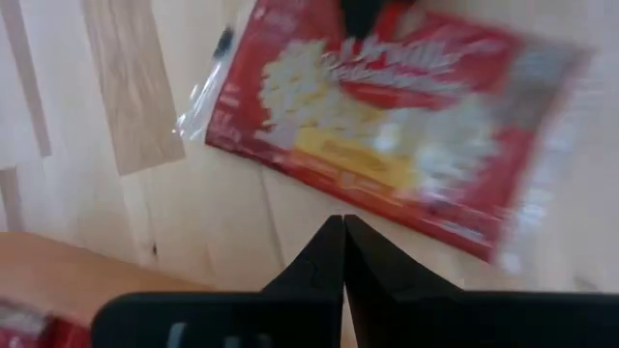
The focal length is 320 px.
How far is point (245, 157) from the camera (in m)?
0.18
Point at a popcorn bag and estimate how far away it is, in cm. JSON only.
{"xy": [398, 115], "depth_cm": 16.9}
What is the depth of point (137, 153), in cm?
19.8
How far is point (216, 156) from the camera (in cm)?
18.9
